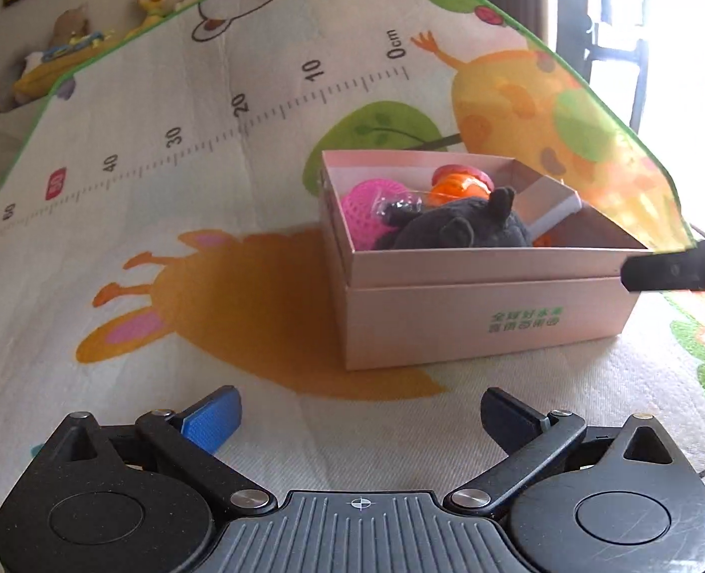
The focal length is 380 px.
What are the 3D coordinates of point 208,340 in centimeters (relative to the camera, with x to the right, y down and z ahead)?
(-8.2, 3.0, 20.2)

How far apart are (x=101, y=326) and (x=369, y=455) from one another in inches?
7.21

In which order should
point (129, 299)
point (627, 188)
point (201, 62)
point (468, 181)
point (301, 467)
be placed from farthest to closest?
point (201, 62) > point (627, 188) > point (468, 181) > point (129, 299) > point (301, 467)

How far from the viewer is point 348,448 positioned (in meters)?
0.156

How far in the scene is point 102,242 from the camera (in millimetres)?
350

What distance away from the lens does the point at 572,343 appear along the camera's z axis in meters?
0.212

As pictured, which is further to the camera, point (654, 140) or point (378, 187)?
point (654, 140)

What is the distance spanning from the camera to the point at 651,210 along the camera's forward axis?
37.2cm

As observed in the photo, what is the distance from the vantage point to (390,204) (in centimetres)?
24.3

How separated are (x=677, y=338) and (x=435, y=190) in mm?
232

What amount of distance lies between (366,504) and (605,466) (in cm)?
5.2

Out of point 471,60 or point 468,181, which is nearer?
point 468,181

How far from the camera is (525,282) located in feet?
0.579

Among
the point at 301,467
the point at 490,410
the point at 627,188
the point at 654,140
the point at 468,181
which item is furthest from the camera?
the point at 654,140

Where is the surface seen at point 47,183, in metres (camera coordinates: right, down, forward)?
(-0.452, -0.158, 0.405)

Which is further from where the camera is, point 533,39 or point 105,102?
point 105,102

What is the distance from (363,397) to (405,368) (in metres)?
0.031

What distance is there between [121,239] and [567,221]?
16.43 inches

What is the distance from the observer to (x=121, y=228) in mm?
366

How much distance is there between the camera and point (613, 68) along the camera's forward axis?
2032 mm

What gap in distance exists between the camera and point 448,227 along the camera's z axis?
7.20 inches

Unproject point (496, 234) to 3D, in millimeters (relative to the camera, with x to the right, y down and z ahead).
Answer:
(81, -30, 200)

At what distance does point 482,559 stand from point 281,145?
0.431 m
